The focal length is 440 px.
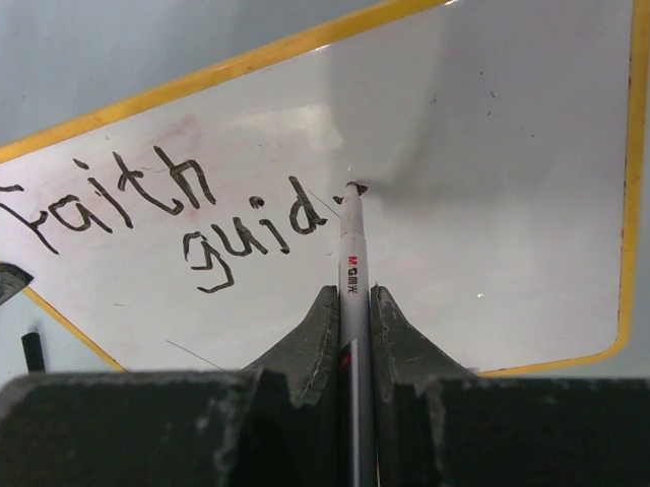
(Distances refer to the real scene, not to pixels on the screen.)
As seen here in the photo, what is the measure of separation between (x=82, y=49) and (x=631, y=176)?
472 mm

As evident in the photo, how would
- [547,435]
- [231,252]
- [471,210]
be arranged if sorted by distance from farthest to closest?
[231,252] > [471,210] > [547,435]

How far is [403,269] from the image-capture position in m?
0.202

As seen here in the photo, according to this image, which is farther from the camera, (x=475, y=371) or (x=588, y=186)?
(x=475, y=371)

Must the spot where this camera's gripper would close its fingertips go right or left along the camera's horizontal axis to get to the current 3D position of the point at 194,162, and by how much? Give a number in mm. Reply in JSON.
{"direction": "left", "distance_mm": 63}

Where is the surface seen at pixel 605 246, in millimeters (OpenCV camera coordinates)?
(122, 1, 180)

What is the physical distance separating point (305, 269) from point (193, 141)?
76mm

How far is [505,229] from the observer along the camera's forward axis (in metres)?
0.180

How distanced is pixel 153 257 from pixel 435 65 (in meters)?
0.154

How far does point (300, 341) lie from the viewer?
0.094 m

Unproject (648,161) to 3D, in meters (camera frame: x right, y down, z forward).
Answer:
(0.198, -0.050, 0.251)

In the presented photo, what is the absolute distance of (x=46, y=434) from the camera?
3.3 centimetres

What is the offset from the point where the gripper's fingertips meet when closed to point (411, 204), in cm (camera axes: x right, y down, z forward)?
(2.4, -3.4, 2.9)

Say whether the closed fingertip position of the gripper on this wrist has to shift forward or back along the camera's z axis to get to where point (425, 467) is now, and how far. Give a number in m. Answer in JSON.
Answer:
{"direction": "back", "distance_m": 0.116}

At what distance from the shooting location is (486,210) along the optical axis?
17.5 centimetres

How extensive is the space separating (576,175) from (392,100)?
77 millimetres

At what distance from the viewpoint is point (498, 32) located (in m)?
0.132

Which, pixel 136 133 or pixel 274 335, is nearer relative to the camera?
pixel 136 133

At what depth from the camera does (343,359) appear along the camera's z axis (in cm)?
9.0

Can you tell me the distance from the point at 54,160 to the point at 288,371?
0.160 m

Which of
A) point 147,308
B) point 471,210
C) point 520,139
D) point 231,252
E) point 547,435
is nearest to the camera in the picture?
point 547,435

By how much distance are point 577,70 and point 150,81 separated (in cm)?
36.3

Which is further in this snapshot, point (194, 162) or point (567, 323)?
point (567, 323)

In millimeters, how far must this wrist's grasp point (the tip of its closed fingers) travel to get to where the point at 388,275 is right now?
59

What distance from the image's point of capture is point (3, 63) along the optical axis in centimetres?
46.9

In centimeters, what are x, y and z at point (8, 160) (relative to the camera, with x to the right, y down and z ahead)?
(-12.9, -3.4, 18.9)

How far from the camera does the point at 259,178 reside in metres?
0.178
